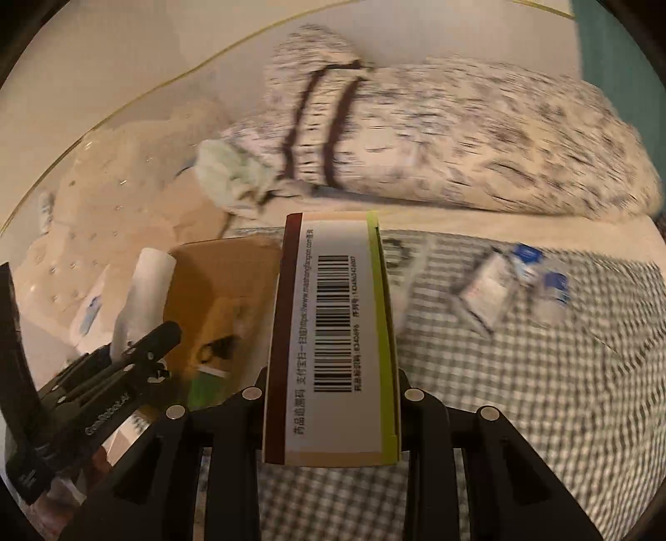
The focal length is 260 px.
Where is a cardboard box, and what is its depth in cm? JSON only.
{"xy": [331, 388], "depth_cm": 7.7}
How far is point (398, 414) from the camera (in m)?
0.07
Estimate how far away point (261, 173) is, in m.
0.60
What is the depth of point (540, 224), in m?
0.39
